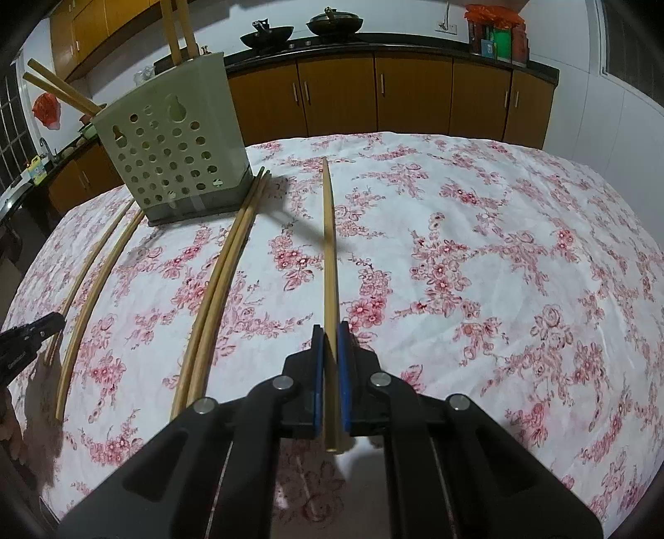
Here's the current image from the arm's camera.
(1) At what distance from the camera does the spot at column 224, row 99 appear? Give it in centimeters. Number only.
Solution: 16.3
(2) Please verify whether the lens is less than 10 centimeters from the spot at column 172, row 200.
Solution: No
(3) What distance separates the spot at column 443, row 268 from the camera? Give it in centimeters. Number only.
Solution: 15.3
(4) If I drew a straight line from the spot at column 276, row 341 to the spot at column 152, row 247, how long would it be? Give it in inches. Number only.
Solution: 6.7
